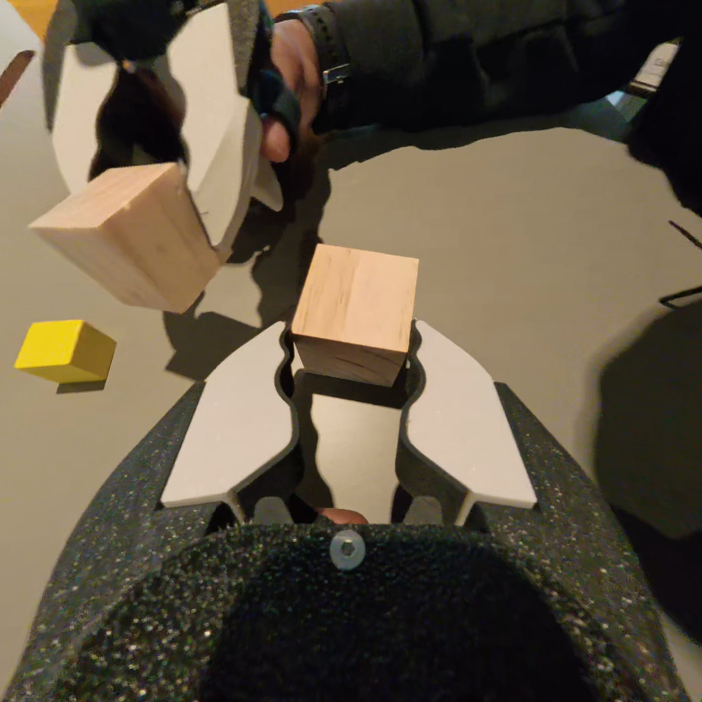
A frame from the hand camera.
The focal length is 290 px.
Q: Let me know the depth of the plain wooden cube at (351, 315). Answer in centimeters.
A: 12.8 cm
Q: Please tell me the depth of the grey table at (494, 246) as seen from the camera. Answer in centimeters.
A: 21.2 cm
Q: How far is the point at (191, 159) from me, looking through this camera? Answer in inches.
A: 4.3 in
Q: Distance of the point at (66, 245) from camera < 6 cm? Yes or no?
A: no
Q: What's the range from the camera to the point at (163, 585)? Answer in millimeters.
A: 45 mm
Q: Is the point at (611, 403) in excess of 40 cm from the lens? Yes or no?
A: no
